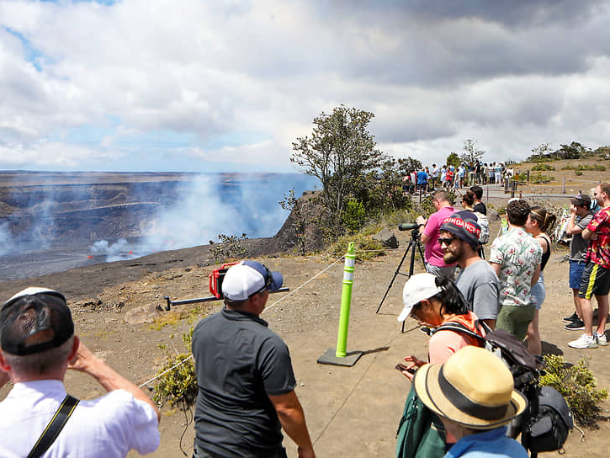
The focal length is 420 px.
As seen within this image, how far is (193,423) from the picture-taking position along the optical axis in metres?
4.11

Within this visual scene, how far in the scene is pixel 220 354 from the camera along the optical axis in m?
2.09

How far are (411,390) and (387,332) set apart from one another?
4.00m

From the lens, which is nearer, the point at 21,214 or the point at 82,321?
the point at 82,321

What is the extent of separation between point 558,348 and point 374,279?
4.41m

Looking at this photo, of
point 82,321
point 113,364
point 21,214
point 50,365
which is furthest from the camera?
point 21,214

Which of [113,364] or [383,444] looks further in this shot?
[113,364]

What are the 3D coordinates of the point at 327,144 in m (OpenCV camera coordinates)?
(1.09, -4.07, 20.23)

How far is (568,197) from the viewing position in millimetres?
20356

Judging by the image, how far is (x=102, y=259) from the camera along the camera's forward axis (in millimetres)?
36376

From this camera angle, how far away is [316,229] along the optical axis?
2344 centimetres

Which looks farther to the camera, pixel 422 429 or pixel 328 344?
pixel 328 344

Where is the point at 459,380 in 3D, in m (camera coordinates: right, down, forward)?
(0.56, 0.55, 1.52)

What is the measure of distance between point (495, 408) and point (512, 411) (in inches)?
4.9

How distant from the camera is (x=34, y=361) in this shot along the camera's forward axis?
1.38 m

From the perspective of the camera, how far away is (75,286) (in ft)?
58.0

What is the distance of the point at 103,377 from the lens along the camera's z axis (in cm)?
164

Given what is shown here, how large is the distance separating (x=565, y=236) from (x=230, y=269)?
5896 mm

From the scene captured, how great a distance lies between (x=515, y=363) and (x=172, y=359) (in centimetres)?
455

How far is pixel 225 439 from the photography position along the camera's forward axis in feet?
6.76

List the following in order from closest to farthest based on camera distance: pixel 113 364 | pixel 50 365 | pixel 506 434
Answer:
pixel 50 365 < pixel 506 434 < pixel 113 364

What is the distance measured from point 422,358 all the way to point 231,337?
3.59 meters

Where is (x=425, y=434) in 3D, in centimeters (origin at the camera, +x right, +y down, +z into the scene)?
(58, 98, 202)
